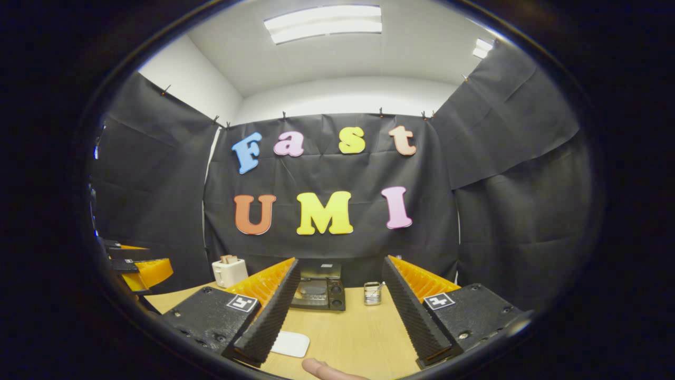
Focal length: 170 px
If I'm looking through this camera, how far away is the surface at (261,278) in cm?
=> 11
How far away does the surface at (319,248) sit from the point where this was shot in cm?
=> 100
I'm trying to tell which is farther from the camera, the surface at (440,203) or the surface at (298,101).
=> surface at (298,101)
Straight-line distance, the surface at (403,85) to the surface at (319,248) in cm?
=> 256
